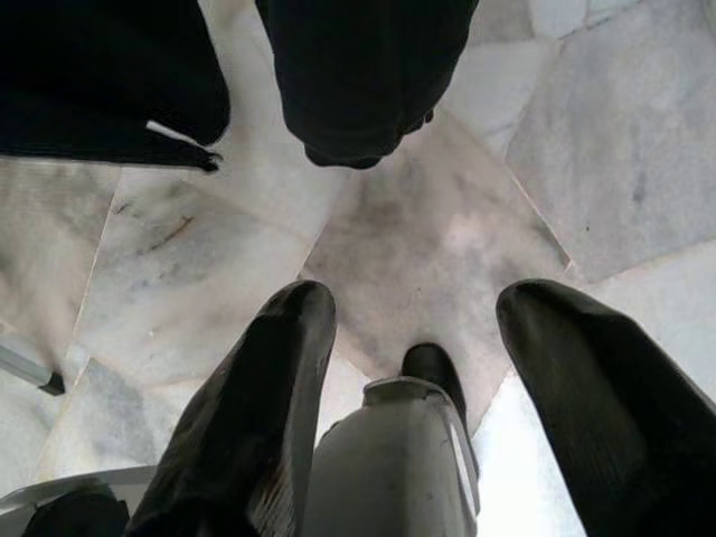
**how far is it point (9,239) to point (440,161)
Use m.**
Roughly 0.713m.

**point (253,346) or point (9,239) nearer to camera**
Point (253,346).

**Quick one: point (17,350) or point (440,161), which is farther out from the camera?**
Point (17,350).

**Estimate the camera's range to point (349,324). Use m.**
Roughly 0.623m.

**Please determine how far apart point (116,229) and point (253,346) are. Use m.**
Roughly 0.737m.

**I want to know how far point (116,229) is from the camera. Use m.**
Roughly 0.707m.

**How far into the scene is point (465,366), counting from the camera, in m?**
Roughly 0.590m.

